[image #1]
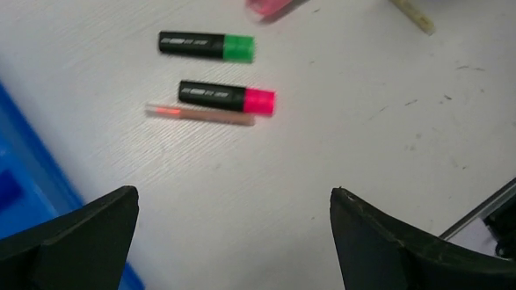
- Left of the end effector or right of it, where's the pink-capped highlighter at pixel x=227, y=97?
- Left
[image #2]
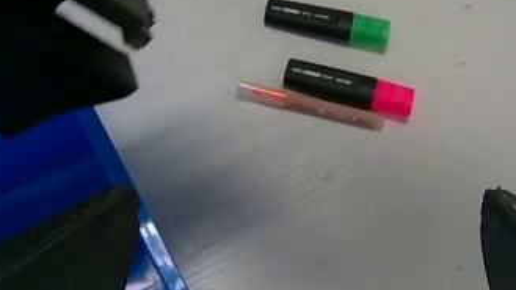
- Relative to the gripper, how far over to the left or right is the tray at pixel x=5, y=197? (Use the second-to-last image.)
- Left 9.4 inches
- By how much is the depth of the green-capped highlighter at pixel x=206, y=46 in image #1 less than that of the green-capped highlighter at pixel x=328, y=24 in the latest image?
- 5.3 inches
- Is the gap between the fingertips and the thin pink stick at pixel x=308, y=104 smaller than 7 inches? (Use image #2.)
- No
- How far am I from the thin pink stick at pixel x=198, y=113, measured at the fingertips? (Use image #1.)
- 9.4 inches
